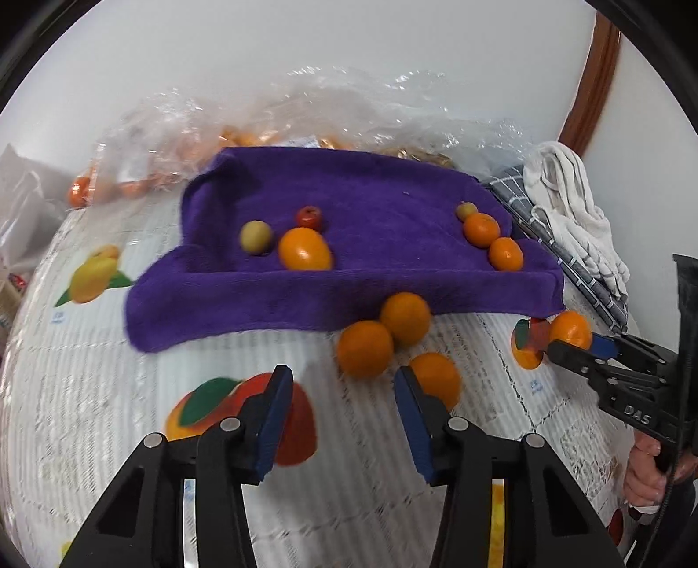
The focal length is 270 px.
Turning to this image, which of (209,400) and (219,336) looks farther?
(219,336)

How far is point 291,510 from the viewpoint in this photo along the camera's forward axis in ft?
0.30

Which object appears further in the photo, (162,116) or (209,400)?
(162,116)

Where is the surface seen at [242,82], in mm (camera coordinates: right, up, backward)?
(-146, 286, -280)

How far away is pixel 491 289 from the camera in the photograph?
0.633 feet

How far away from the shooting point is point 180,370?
12.7 centimetres

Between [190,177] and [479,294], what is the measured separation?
29.3cm

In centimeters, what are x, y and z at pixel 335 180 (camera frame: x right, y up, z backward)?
(-1.5, 12.0, -29.8)

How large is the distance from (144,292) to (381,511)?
0.571 ft

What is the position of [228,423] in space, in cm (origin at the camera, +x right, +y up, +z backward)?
(-3.7, -4.2, -6.9)

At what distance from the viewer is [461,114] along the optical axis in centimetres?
39.2

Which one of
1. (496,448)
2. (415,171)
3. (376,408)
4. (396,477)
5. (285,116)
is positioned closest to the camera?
(496,448)

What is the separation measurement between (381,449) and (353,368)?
4.7 cm

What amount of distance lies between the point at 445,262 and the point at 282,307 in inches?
6.10

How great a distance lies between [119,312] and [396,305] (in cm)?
19.0

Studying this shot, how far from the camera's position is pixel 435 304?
18.6 cm

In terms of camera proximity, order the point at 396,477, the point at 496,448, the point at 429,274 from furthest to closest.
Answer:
1. the point at 429,274
2. the point at 396,477
3. the point at 496,448

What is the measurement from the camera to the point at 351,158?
29.7cm

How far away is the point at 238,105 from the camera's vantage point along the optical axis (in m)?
0.29

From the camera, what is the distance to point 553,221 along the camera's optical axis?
30.0 cm

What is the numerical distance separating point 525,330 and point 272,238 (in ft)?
0.75

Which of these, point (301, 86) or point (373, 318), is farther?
point (301, 86)

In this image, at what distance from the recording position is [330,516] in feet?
0.31
